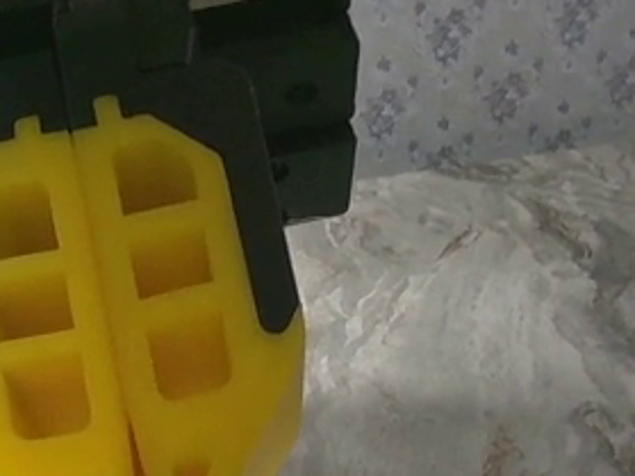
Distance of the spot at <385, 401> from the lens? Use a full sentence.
Judging by eye, the spot at <385, 401> is 54.8cm from the camera.
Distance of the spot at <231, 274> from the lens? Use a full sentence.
Judging by eye, the spot at <231, 274> is 11.7cm from the camera.
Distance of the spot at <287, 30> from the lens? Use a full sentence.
Judging by eye, the spot at <287, 30> is 15.6cm from the camera.
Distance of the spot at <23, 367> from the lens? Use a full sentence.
Judging by eye, the spot at <23, 367> is 11.1cm from the camera.
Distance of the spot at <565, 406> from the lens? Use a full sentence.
Judging by eye, the spot at <565, 406> is 54.3cm from the camera.
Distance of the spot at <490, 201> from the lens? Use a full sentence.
Judging by eye, the spot at <490, 201> is 73.9cm from the camera.
